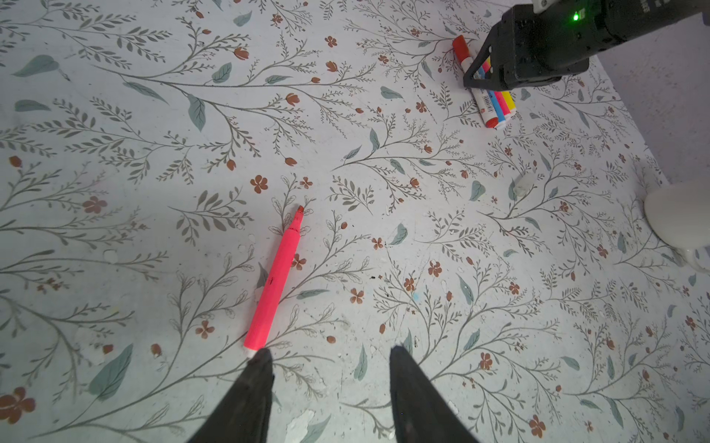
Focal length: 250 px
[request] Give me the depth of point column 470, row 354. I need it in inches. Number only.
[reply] 9.7
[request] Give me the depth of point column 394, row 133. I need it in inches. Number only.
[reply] 12.0
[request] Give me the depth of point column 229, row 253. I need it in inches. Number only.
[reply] 8.4
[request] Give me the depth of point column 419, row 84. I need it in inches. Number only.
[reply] 13.6
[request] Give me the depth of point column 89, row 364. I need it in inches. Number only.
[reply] 6.6
